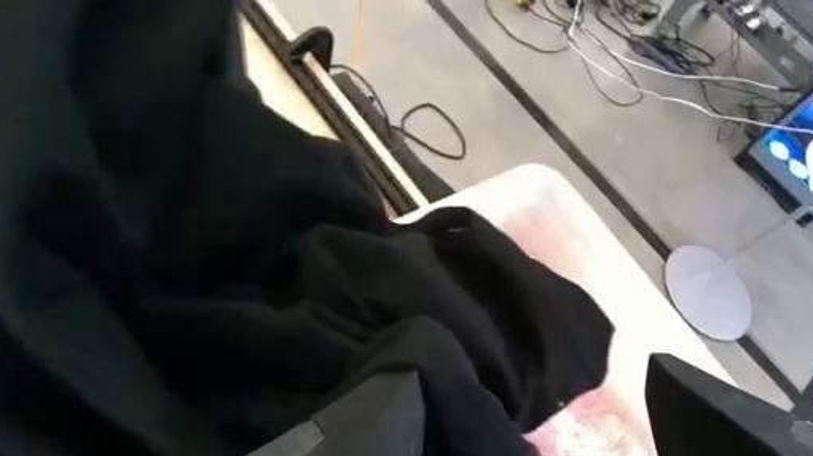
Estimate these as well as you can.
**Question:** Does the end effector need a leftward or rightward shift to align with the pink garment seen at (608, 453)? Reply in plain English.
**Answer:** To bring the tool in line with the pink garment seen at (608, 453), nudge it right.

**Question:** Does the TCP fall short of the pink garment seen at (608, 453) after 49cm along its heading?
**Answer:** No

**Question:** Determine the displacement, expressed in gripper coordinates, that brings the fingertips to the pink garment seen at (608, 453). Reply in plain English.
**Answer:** The hand-frame displacement from the fingertips to the pink garment seen at (608, 453) is 8.5cm to the right, 20.1cm down and 23.0cm forward.

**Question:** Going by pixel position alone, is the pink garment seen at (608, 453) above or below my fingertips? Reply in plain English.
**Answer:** In the frame, the pink garment seen at (608, 453) is below the fingertips.

